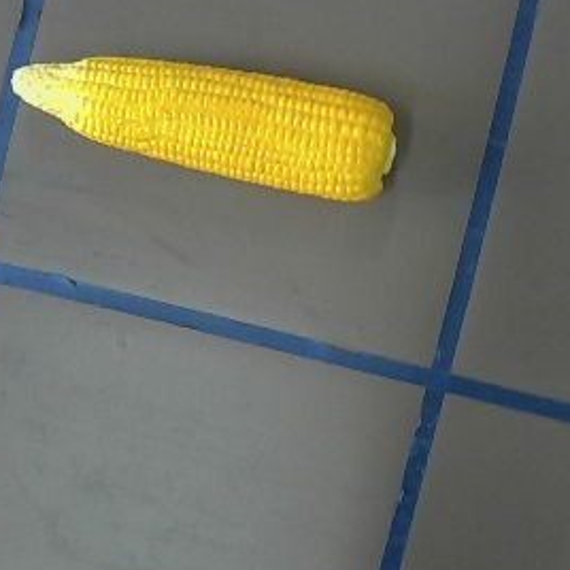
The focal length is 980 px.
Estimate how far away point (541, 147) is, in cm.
49.1
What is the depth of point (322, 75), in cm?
49.2
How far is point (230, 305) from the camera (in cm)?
49.1
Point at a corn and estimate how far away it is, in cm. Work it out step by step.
Pixel: (247, 126)
Edges: (13, 76), (392, 155)
Apparent size = sqrt((392 - 13)^2 + (155 - 76)^2) = 387 px
Actual size: about 18.3 cm
Depth = focal length * actual size / apparent size = 980 * 18.3 / 387 = 46.3 cm
